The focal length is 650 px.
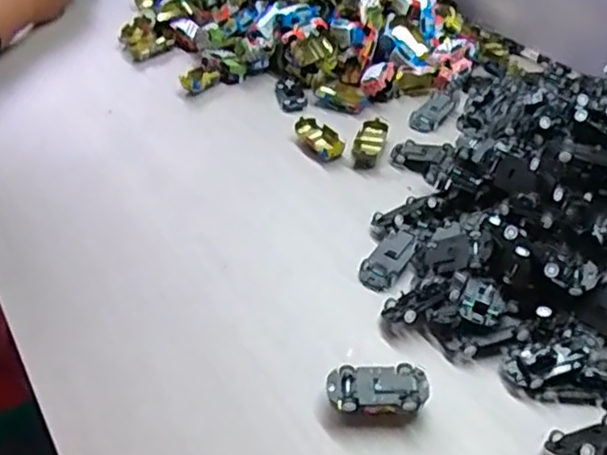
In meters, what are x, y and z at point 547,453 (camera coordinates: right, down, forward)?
(0.147, 0.137, 0.390)

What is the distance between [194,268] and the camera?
1.657 ft

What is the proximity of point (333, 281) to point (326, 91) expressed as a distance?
0.274 metres

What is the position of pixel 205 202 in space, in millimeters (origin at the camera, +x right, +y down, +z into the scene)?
(-87, -23, 575)

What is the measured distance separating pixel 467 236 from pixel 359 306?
9.6cm

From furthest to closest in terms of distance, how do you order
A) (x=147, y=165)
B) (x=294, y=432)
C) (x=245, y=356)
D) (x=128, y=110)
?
(x=128, y=110) → (x=147, y=165) → (x=245, y=356) → (x=294, y=432)

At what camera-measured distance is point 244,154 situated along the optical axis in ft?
2.099

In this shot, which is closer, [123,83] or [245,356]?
[245,356]

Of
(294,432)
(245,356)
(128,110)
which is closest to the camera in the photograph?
(294,432)

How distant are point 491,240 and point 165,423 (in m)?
0.258

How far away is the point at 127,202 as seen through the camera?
0.544m

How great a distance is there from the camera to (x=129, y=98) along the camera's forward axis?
70.5 centimetres

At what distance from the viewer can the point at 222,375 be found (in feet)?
1.420

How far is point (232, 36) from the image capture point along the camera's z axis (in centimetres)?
75.0

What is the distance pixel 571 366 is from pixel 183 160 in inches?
14.90

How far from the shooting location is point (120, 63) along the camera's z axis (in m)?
0.779

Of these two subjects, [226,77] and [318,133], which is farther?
[226,77]

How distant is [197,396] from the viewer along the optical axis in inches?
16.50

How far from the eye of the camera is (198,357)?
44.3 centimetres

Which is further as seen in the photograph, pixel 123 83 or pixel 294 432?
pixel 123 83

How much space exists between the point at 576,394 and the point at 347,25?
18.78 inches

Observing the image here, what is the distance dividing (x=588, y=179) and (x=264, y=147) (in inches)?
11.89

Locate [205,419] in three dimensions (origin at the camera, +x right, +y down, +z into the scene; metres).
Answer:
(-0.062, 0.121, 0.408)
